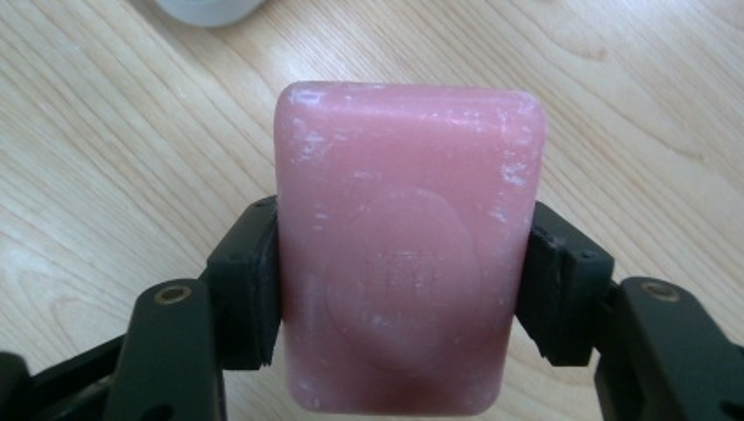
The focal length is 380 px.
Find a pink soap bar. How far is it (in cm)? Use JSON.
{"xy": [409, 160], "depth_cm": 6.8}
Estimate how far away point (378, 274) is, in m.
0.074
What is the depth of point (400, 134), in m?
0.067
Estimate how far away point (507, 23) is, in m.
0.148
